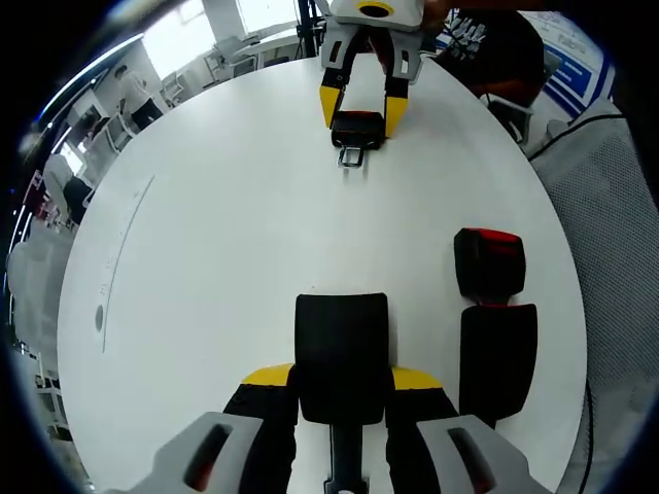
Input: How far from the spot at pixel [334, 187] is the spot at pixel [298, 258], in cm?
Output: Estimated: 7.1cm.
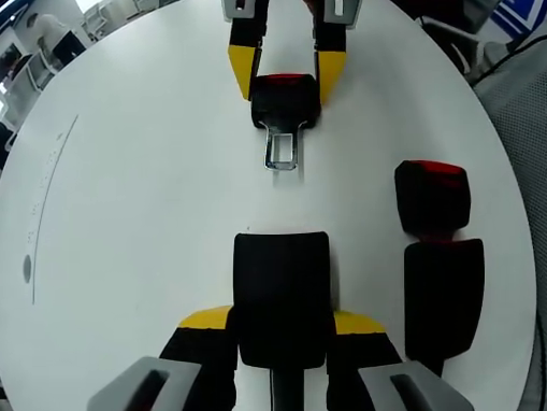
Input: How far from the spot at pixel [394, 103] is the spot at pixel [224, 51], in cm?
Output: Estimated: 20.3cm.
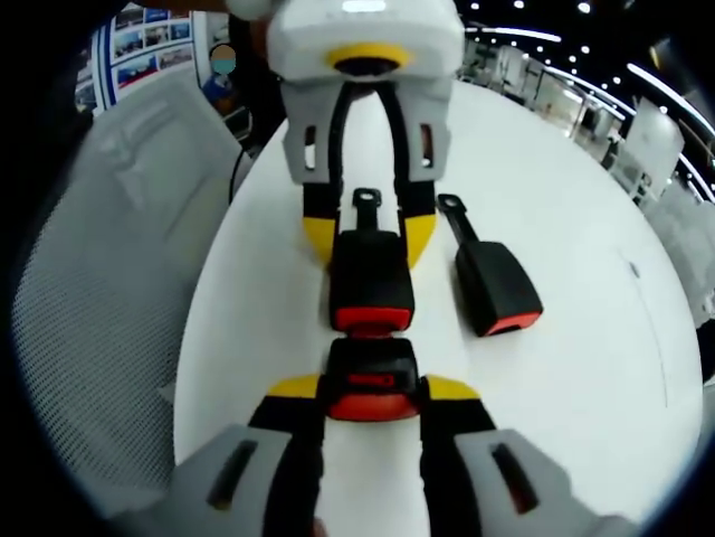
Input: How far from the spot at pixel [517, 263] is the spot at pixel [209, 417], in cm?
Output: Estimated: 24.4cm.
